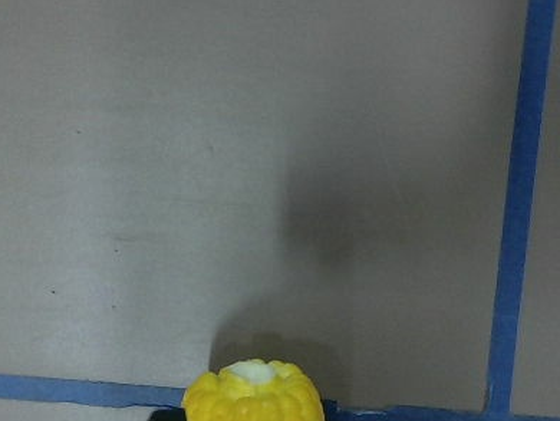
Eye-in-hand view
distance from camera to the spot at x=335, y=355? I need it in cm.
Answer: around 25.5 centimeters
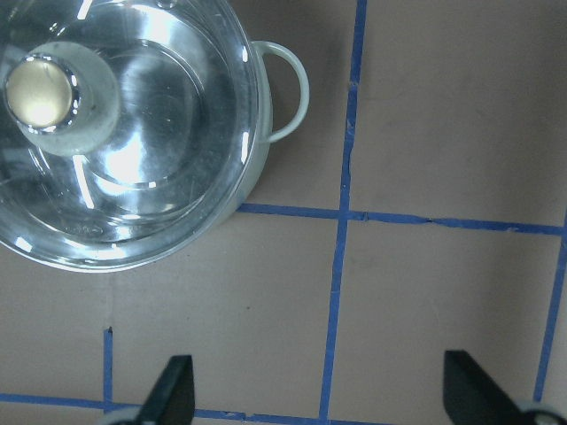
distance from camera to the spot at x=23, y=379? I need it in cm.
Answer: around 46.0 centimeters
